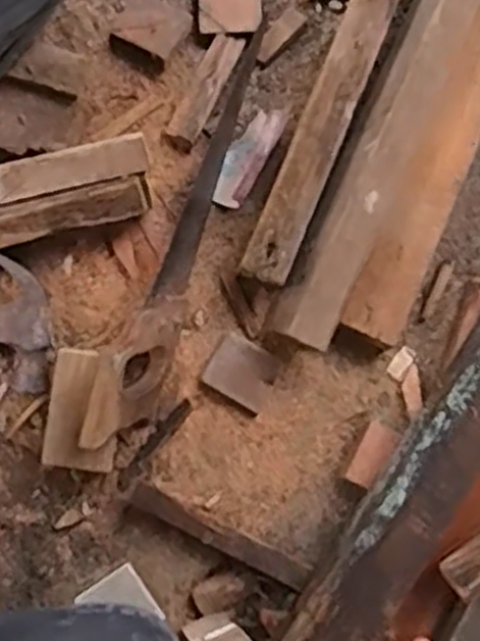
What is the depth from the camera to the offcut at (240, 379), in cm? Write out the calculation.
Edges: (210, 356), (270, 390)
Real span across the line of sight ≈ 6.1 cm
Apparent span = √((270 - 210)² + (390 - 356)²) = 69 px
Focal length ≈ 810 px
Depth = focal length · real span / apparent span = 810 · 6.1 / 69 = 71.6 cm
